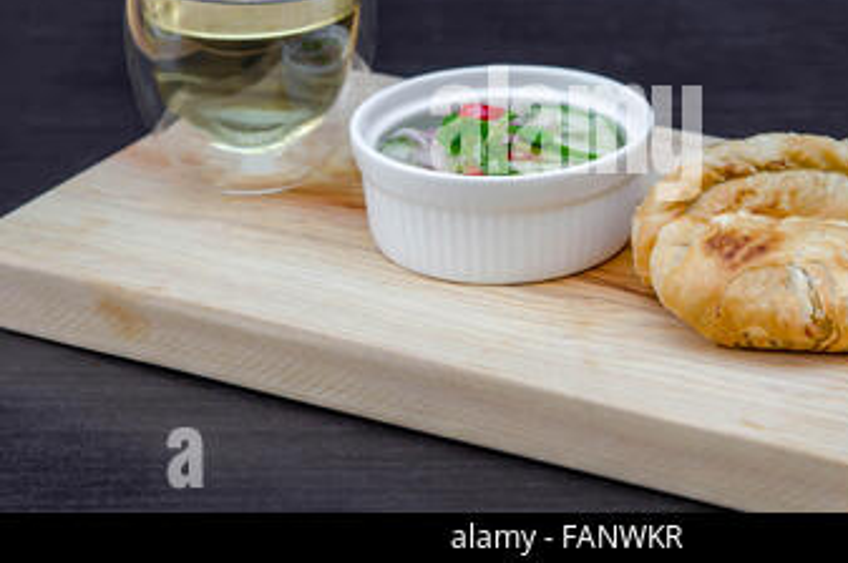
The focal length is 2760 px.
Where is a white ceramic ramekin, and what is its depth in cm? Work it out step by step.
Location: (502, 202)
Edge pixels: (366, 189), (642, 179)
Span in the image = √((642 − 366)² + (189 − 179)²) = 276 px
Physical span ≈ 8.7 cm
Depth = focal length × physical span ÷ span in the image = 2760 × 8.7 ÷ 276 = 87.0 cm
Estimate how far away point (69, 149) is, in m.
1.022
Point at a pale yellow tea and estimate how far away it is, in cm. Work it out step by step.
Location: (245, 51)
Edge pixels: (132, 51), (351, 54)
Span in the image = √((351 − 132)² + (54 − 51)²) = 219 px
Physical span ≈ 7.3 cm
Depth = focal length × physical span ÷ span in the image = 2760 × 7.3 ÷ 219 = 92.0 cm
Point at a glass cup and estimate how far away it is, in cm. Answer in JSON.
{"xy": [247, 46], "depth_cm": 90.9}
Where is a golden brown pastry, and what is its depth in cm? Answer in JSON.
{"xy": [801, 282], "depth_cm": 81.5}
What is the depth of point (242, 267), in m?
0.876
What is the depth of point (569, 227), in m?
0.874
